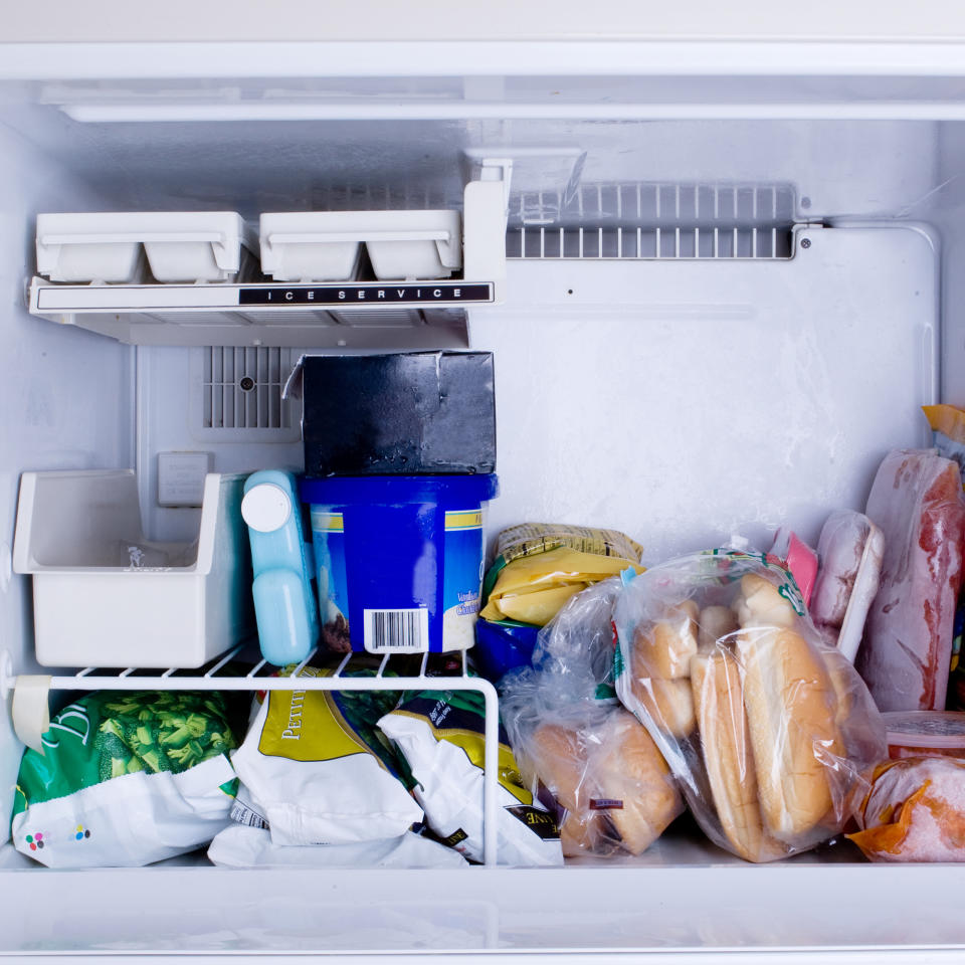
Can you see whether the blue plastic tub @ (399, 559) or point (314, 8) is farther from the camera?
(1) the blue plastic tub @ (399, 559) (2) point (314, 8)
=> 1
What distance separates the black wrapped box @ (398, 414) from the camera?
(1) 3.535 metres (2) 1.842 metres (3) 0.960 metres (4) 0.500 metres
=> 3
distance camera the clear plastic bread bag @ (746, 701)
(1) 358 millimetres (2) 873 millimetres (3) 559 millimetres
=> 2
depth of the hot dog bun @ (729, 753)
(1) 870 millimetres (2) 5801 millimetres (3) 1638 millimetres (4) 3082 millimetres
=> 1
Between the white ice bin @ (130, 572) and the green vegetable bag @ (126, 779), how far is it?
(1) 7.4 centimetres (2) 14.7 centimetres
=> 2
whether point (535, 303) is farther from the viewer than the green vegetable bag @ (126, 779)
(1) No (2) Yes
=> 2
